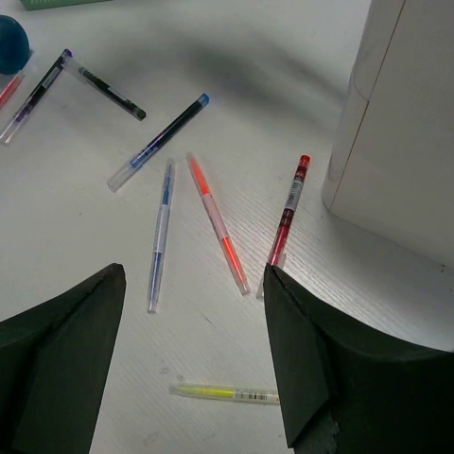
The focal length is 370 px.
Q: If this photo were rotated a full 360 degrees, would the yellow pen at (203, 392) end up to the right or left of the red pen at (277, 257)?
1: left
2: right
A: 1
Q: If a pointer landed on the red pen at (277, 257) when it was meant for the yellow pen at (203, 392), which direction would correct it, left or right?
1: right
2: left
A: 2
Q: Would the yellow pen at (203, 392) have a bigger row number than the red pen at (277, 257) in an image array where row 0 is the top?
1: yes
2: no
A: 1
